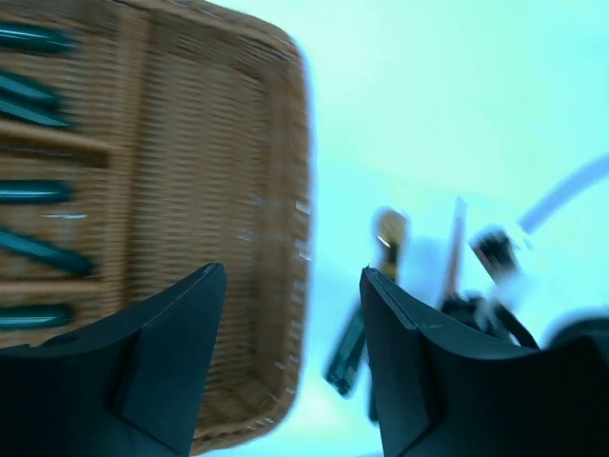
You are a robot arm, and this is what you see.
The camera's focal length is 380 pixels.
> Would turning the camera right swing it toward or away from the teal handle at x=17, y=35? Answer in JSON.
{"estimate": "away from"}
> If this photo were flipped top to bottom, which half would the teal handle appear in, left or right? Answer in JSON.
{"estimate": "left"}
